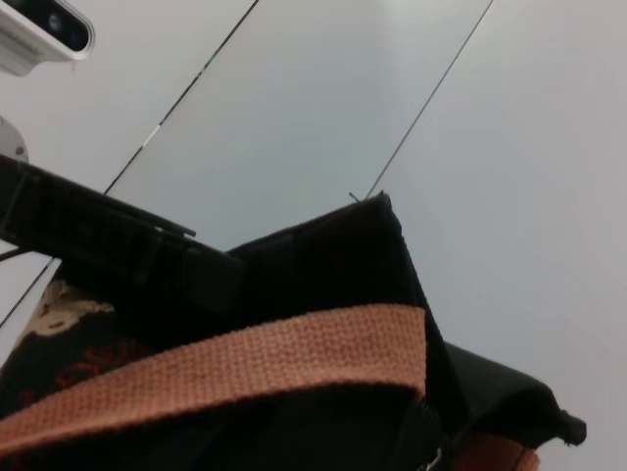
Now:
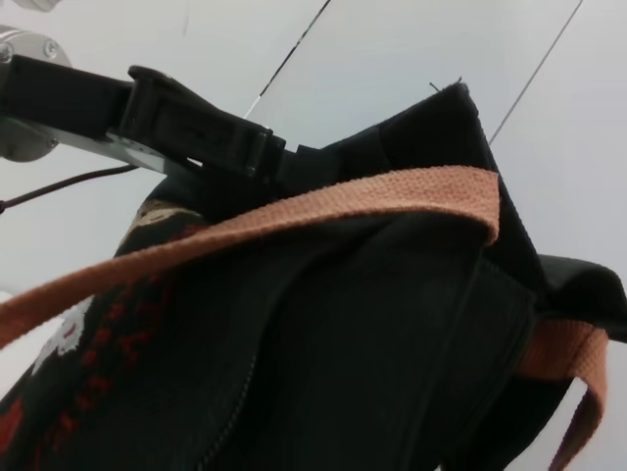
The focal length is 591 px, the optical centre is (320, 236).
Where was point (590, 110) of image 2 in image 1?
[456, 165]
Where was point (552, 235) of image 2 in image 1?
[422, 278]
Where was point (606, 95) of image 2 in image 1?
[470, 152]
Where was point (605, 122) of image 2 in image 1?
[469, 176]
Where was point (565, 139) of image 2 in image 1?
[435, 190]
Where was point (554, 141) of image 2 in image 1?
[426, 192]
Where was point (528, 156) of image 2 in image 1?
[403, 205]
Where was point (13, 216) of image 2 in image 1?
out of view
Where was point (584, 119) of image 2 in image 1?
[451, 172]
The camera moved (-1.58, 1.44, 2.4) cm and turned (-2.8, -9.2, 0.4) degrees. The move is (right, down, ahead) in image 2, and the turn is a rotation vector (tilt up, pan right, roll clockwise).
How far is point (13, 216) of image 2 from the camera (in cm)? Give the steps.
Match in image 1: out of view, so can't triangulate
Estimated depth ≈ 71.1 cm
